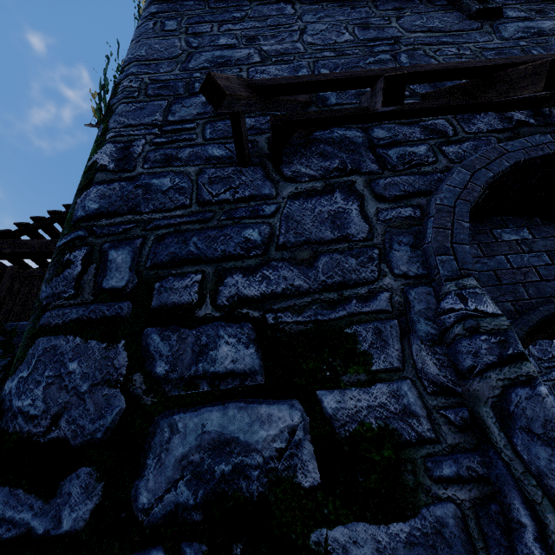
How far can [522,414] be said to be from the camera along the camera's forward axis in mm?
1482

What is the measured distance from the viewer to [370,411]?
5.58ft

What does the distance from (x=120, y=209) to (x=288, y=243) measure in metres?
1.64

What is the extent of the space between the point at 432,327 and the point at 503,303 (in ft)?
5.17

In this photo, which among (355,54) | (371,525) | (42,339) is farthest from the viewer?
(355,54)

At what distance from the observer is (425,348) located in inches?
74.0

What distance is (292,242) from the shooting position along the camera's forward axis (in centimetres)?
236

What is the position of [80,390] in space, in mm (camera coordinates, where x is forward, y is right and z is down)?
(1824, -1297, 744)

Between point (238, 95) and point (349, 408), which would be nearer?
point (349, 408)

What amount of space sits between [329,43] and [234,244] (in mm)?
3912

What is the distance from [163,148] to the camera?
307cm

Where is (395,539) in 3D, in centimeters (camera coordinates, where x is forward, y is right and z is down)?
(141, 60, 133)

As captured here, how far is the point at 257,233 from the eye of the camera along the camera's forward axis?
95.5 inches

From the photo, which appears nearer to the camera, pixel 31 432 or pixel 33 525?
pixel 33 525

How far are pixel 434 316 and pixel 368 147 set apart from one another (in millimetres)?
1921

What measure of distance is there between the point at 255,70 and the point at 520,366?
444 centimetres

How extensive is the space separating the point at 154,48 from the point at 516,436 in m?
6.17

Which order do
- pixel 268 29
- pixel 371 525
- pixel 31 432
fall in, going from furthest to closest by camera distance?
pixel 268 29 > pixel 31 432 > pixel 371 525

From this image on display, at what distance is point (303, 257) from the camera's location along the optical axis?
2281 mm

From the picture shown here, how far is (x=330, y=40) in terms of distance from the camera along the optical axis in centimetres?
426

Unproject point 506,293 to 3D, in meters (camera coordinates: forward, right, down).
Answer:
(2.95, 2.43, 0.17)

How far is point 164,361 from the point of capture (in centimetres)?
190
